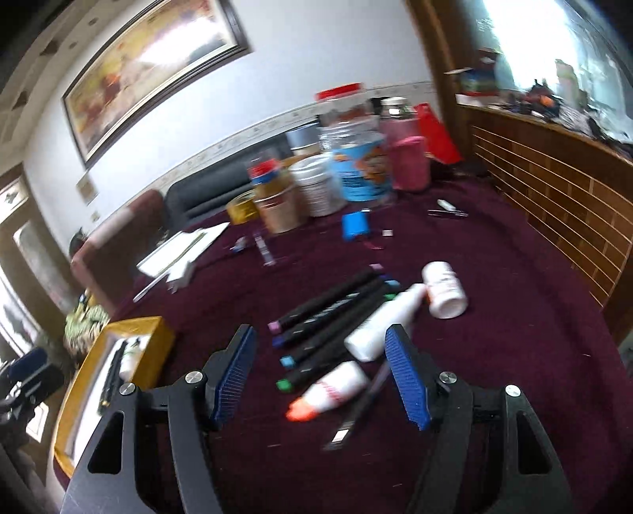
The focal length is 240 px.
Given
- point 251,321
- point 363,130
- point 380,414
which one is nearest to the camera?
point 380,414

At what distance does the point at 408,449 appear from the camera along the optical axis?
137 mm

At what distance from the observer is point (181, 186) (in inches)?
58.14

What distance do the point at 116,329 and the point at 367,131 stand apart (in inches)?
23.03

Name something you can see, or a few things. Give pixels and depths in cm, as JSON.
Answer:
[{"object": "white plastic bottle", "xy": [381, 322], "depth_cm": 21.3}, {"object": "thin dark pen", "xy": [360, 403], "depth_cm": 17.9}, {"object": "short white pill jar", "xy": [444, 290], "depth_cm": 20.6}]

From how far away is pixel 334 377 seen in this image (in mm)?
184

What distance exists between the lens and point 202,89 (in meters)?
1.218

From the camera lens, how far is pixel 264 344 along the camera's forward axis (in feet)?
0.881

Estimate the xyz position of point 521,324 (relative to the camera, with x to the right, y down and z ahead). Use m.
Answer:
(0.200, 0.057, 0.172)

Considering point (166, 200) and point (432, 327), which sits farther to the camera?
point (166, 200)

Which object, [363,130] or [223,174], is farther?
[223,174]

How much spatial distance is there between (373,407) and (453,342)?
0.315 ft

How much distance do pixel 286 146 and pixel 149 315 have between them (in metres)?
1.264

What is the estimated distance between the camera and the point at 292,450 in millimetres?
163

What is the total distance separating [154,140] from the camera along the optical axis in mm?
1385

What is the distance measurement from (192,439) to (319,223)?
1.380 feet

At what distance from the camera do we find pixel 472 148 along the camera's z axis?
1004mm

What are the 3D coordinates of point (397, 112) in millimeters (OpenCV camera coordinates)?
(139, -273, 348)
